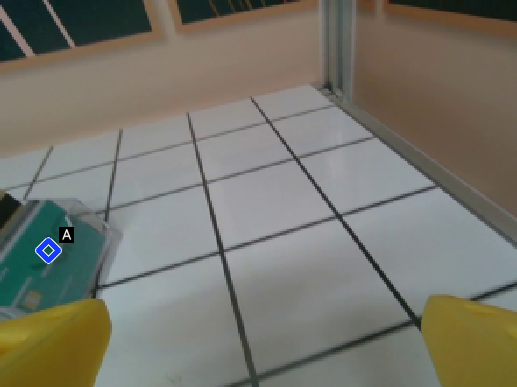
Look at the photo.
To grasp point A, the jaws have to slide left.
